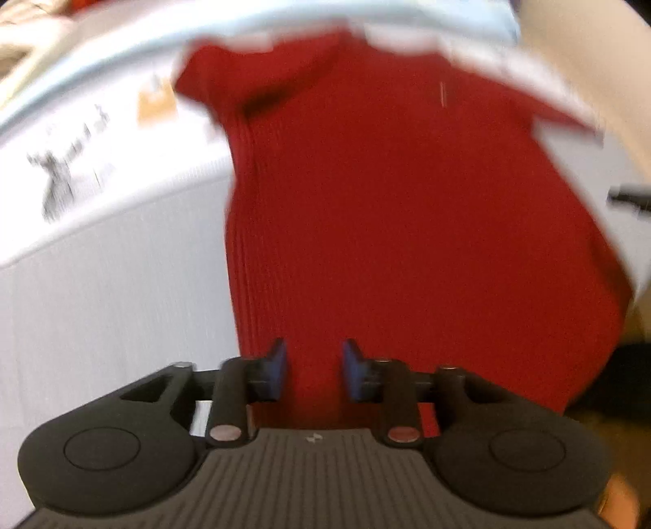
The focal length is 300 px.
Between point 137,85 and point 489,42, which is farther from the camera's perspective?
point 489,42

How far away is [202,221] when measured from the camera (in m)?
0.25

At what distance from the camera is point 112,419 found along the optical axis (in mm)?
56

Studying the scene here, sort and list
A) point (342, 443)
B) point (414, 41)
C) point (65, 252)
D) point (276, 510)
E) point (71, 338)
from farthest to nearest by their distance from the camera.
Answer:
point (414, 41) > point (65, 252) > point (71, 338) > point (342, 443) > point (276, 510)

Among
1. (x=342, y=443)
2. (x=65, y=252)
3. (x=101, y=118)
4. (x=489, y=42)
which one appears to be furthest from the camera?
(x=489, y=42)

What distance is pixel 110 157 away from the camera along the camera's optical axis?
0.911 feet

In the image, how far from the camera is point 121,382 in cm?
18.9

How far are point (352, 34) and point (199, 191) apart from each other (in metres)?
0.39

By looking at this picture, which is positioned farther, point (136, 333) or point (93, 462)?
point (136, 333)

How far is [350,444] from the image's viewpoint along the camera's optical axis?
5.9cm

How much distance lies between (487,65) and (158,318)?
70.6cm

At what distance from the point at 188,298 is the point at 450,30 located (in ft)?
2.66

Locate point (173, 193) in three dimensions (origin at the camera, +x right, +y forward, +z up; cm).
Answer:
(-13.6, 26.0, 7.5)

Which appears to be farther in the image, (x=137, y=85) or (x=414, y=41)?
(x=414, y=41)

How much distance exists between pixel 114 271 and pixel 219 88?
8.52 inches

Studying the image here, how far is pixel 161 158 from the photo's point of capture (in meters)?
0.28

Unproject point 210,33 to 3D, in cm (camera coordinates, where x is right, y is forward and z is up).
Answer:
(-20.7, 42.5, 46.3)

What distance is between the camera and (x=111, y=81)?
350 mm

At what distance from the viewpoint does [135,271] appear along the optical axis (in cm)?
22.6

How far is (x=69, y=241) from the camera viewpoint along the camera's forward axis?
0.23 meters

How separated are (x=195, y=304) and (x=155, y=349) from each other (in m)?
0.05

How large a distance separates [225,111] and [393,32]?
445mm

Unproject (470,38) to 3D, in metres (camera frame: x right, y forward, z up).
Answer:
(0.384, 0.518, 0.588)
